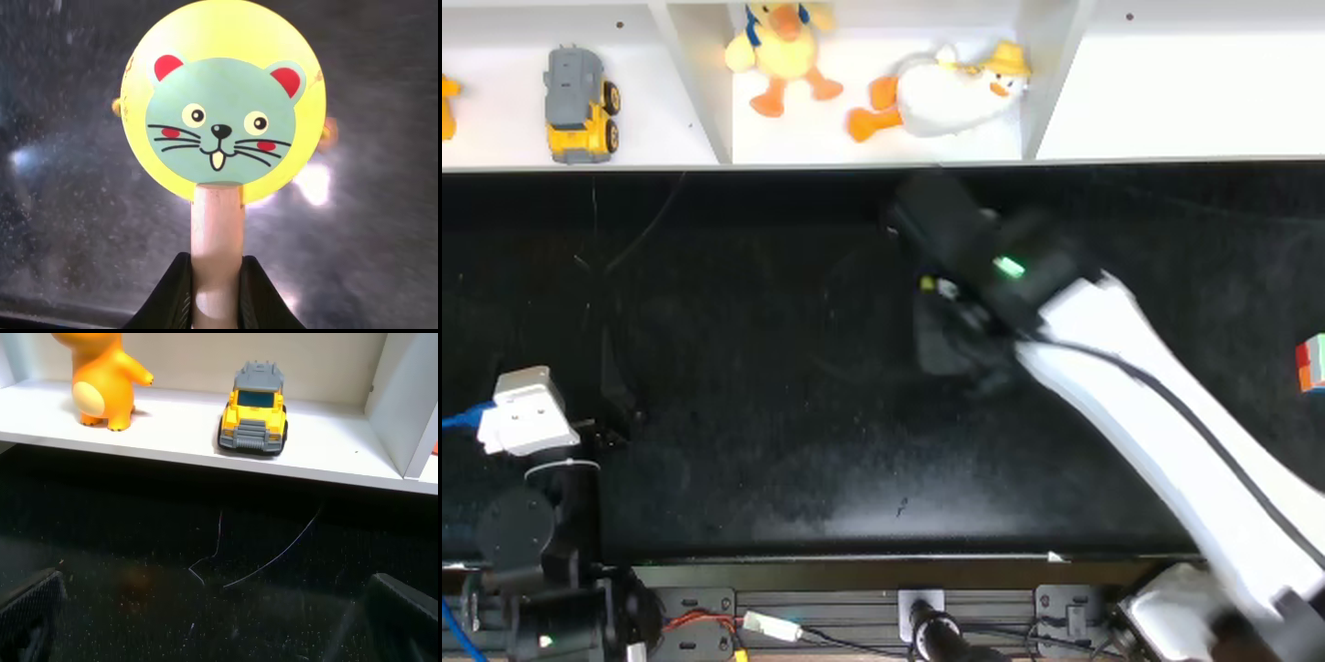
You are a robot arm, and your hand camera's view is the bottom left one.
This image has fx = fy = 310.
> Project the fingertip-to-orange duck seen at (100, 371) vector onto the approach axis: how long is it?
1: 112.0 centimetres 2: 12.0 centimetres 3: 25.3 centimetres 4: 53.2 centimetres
3
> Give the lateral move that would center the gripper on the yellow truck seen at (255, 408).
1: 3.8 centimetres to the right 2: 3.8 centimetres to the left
1
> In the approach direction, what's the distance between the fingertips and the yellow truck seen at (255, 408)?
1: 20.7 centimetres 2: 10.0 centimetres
1
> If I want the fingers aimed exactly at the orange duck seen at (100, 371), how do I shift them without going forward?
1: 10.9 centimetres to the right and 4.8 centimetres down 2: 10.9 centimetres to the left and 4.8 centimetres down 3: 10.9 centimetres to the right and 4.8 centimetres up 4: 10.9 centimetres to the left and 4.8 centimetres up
4
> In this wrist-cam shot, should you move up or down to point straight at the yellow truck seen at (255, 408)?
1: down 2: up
2
